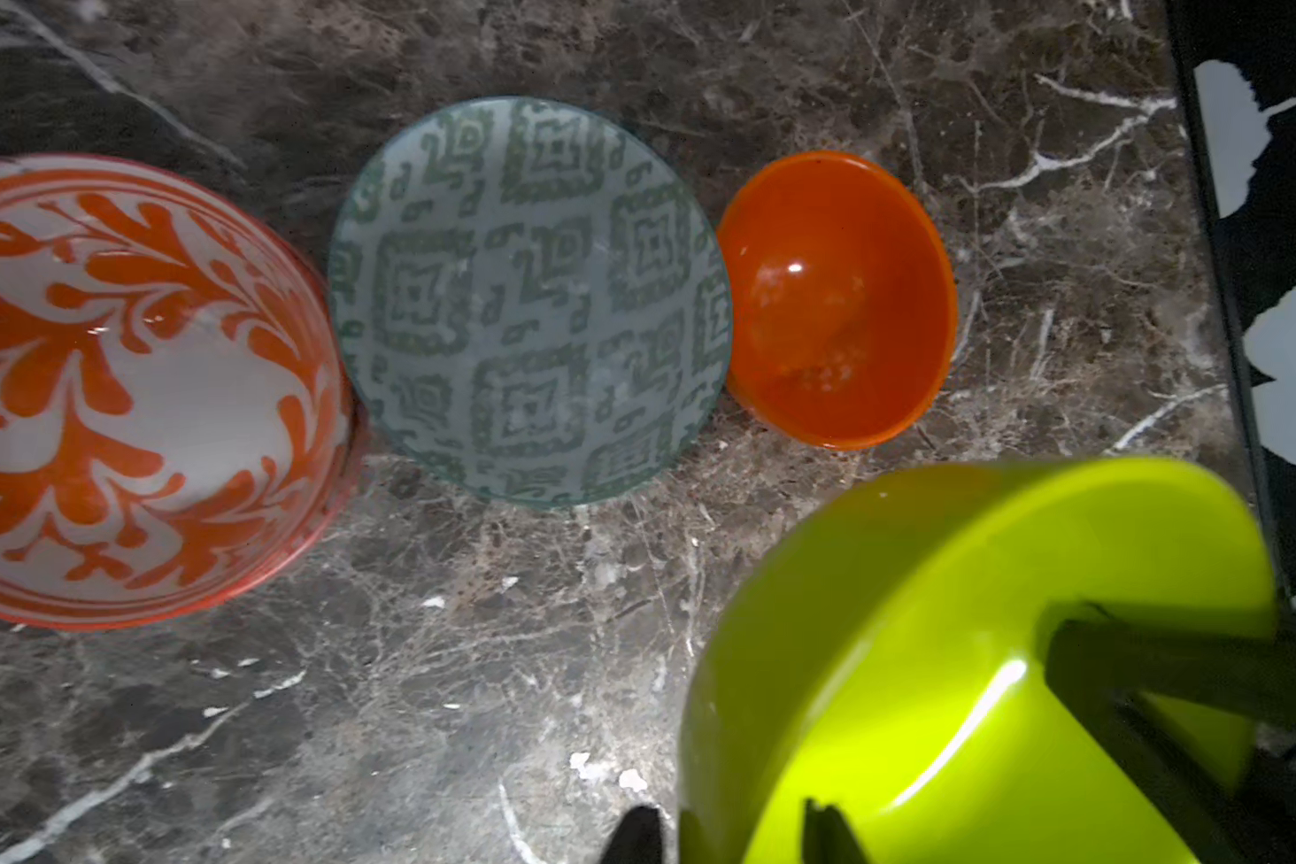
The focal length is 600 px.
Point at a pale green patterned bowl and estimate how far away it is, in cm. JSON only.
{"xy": [530, 305], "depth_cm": 22.8}
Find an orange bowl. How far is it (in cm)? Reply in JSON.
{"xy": [831, 239], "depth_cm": 27.0}
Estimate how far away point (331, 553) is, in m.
0.231
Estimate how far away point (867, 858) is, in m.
0.079
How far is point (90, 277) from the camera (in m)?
0.178
